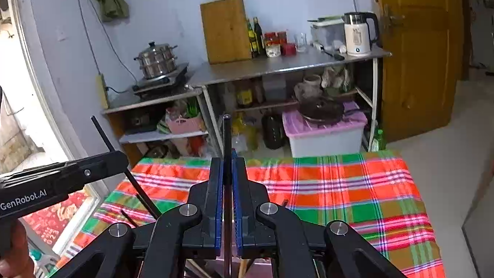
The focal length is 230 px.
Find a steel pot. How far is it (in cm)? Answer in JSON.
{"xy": [156, 59], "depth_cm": 136.9}
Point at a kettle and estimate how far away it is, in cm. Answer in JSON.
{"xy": [357, 31], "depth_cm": 99.7}
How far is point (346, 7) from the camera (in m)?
1.335
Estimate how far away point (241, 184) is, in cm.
9.6
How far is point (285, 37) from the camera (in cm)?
147.9
